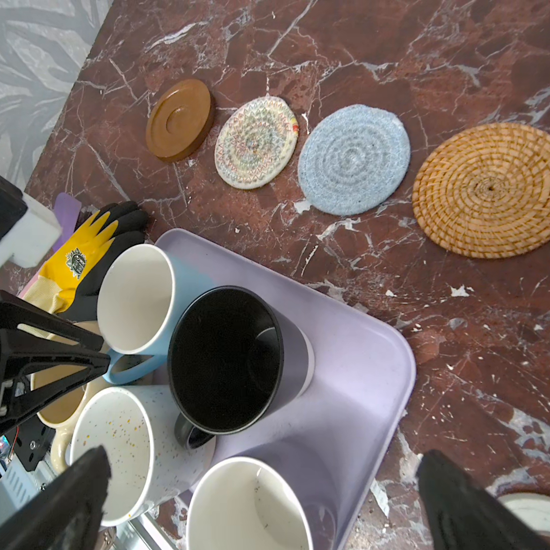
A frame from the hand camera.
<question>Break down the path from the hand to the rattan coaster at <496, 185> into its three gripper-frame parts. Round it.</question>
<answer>19 centimetres to the right / 4 centimetres up / 19 centimetres forward.</answer>
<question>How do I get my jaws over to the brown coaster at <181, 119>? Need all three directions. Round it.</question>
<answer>10 centimetres to the left / 8 centimetres up / 41 centimetres forward.</answer>
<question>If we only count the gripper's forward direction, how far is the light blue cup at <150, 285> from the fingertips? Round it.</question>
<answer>About 19 centimetres.</answer>
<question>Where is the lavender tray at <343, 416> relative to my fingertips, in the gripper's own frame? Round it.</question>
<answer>7 centimetres to the right / 12 centimetres down / 12 centimetres forward.</answer>
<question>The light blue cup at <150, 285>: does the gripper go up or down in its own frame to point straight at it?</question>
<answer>Down.</answer>
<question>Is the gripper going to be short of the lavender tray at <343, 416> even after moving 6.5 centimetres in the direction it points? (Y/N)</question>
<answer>Y.</answer>
